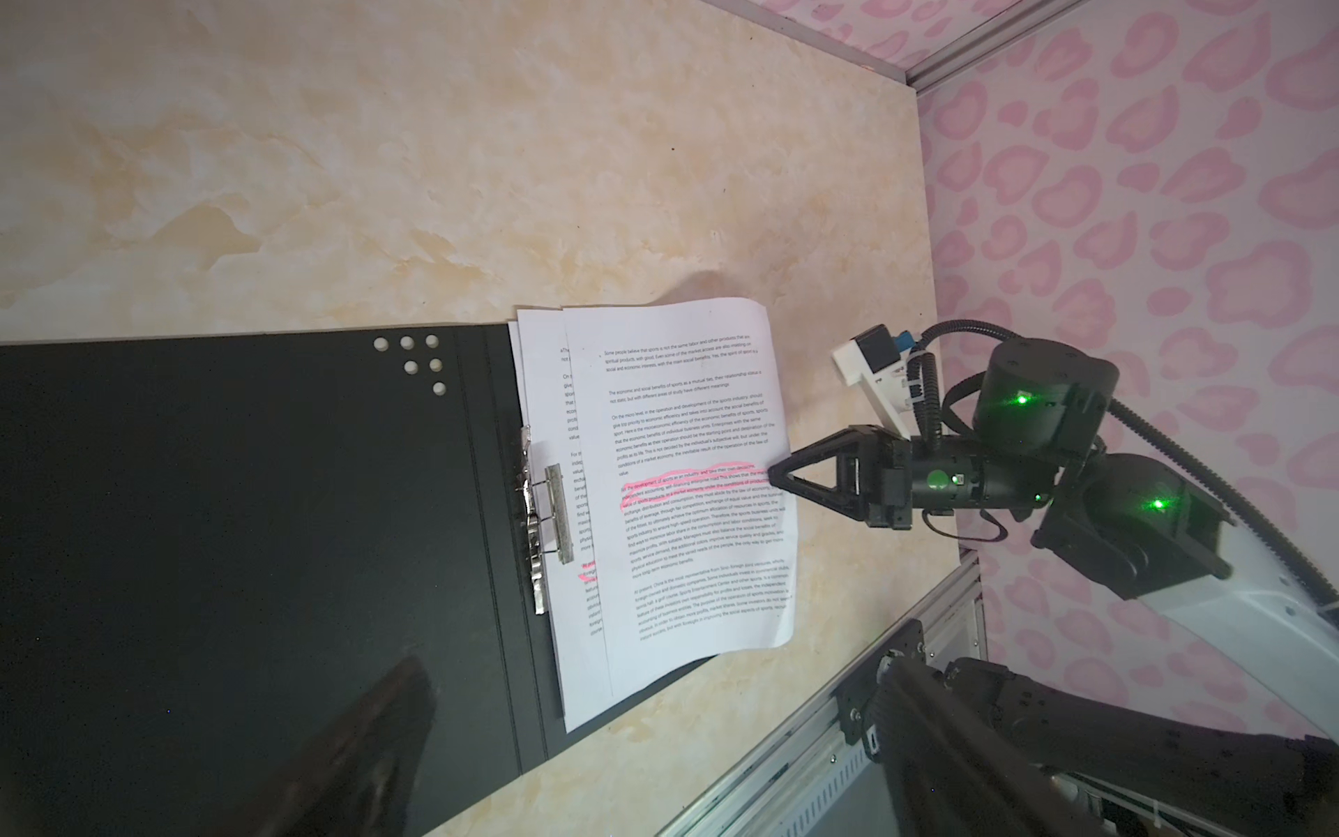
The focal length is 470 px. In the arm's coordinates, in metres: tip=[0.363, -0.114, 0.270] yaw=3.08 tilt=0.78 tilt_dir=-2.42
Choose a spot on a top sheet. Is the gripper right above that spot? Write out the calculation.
Top sheet: at (696, 471)
Going straight down, the gripper lands at: (418, 520)
Error right in the image ≈ 0.235 m
Error up in the image ≈ 0.023 m
Image right, in the arm's axes = (cos(yaw), sin(yaw)) = (cos(3.08), sin(3.08)) = (-0.998, 0.062)
Image up, in the arm's axes = (-sin(yaw), cos(yaw)) = (-0.062, -0.998)
Move = error right × image right + error up × image up = 0.235 × (-0.998, 0.062) + 0.023 × (-0.062, -0.998) = (-0.236, -0.008) m
Target = tip + move = (0.363, -0.114) + (-0.236, -0.008) = (0.127, -0.122) m
Length of the move = √((-0.236)² + (-0.008)²) = 0.236 m
Lined up (within 0.02 m)? 0.236 ≥ 0.02, so no
